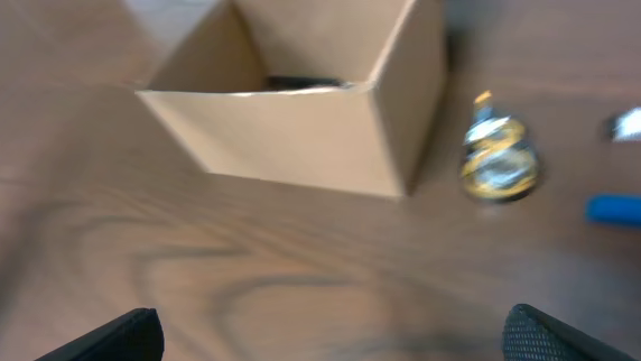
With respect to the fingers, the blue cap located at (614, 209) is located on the right.
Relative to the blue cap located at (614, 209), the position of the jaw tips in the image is lower.
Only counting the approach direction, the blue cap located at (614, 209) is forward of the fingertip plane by 10 cm.
